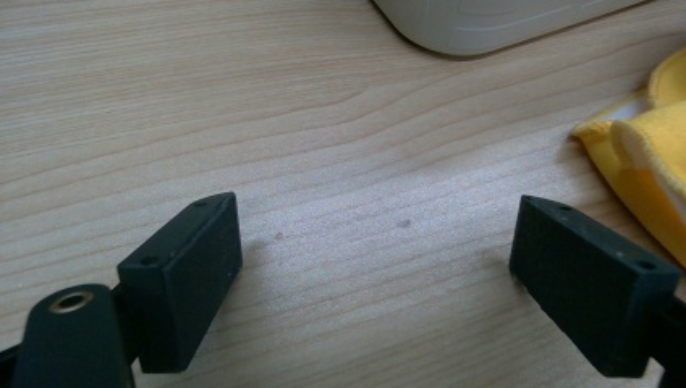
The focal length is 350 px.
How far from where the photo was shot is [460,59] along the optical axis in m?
0.142

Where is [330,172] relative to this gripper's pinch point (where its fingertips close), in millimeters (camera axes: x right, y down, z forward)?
(-14, -15, 4)

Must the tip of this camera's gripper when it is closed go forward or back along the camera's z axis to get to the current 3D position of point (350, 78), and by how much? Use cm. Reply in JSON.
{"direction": "forward", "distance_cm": 2.4}

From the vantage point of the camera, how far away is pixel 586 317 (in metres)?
0.069

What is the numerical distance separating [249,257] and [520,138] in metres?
0.101

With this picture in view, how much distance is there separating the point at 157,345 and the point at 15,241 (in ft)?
0.259

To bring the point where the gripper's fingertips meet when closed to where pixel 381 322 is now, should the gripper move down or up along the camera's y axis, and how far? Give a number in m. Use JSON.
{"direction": "down", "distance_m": 0.028}

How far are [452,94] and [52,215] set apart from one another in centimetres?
14.2

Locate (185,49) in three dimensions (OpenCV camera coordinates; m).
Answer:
(-0.065, -0.060, 0.144)

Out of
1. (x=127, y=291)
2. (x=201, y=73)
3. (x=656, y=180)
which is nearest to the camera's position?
(x=127, y=291)

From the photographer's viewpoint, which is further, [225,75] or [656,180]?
[225,75]

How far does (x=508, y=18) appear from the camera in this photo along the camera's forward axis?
0.126 meters

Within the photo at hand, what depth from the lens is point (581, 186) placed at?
11.6 centimetres

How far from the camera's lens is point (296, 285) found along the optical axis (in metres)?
0.101

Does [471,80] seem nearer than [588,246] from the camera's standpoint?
No

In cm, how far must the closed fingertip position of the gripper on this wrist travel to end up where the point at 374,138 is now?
2.9

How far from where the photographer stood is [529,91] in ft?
0.443

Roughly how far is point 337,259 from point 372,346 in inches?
1.02

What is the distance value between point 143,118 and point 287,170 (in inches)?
2.29

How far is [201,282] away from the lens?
0.070 m

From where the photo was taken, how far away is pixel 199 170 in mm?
117

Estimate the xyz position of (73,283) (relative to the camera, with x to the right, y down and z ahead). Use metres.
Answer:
(-0.077, 0.026, 0.100)

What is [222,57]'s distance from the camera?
14.2 cm

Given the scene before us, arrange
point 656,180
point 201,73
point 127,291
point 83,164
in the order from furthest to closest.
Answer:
point 201,73 → point 83,164 → point 656,180 → point 127,291

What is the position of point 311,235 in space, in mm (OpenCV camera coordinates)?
(-10, 12, 107)

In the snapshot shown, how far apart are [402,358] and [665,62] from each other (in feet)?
0.481
